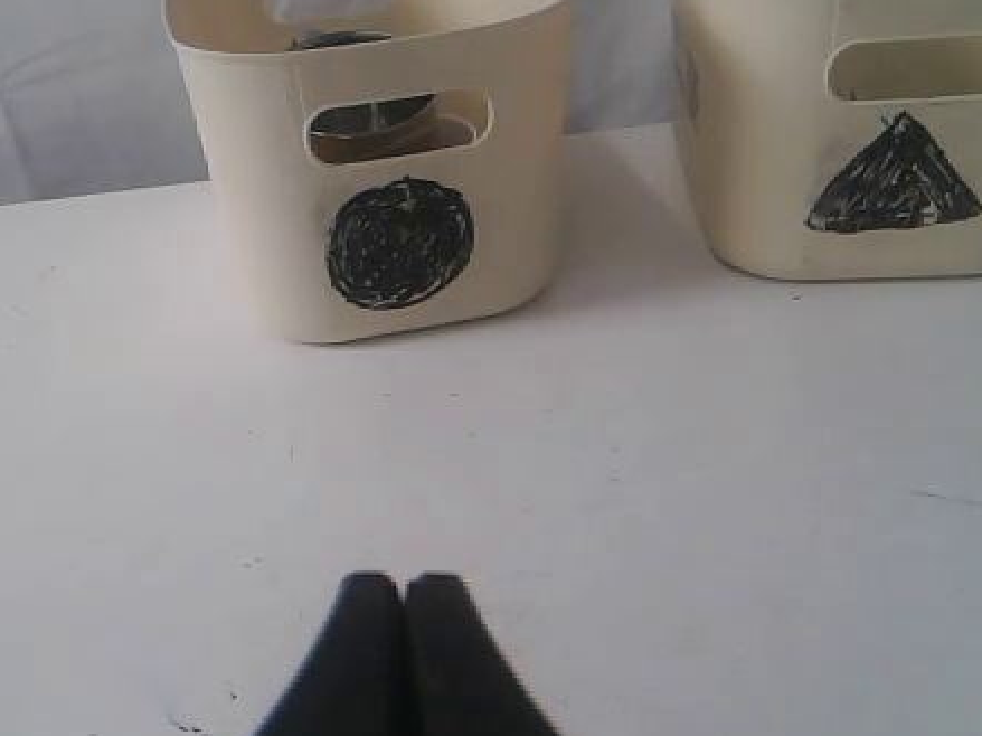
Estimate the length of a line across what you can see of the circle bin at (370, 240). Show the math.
Physical size ≈ 15.8 cm
Edge pixels: (206, 152), (564, 100)
Size in the image = √((564 − 206)² + (152 − 100)²) = 362 px
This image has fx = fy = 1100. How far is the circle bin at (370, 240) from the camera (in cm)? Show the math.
Depth = focal length × physical size ÷ size in the image = 1100 × 15.8 ÷ 362 = 48.0 cm
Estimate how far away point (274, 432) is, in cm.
47.1
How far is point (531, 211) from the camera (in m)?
0.504
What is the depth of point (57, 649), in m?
0.371
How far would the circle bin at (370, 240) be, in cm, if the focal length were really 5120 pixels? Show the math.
Depth = focal length × physical size ÷ size in the image = 5120 × 15.8 ÷ 362 = 223.5 cm
